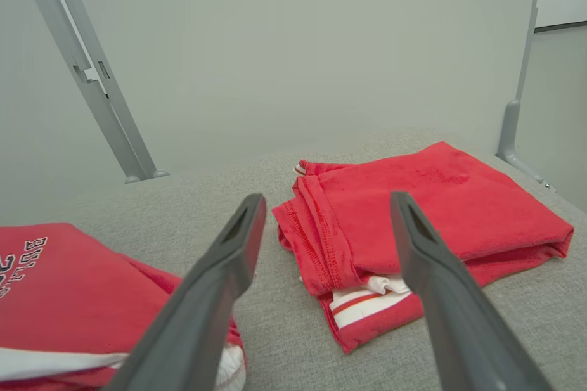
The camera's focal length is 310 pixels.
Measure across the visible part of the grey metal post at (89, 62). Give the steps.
Actual size ≈ 8.1 cm
Edges: (70, 71), (105, 55)
Apparent size = √((105 - 70)² + (71 - 55)²) = 38 px
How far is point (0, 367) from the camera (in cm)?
16.0
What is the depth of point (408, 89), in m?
0.770
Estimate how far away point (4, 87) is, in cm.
62.2
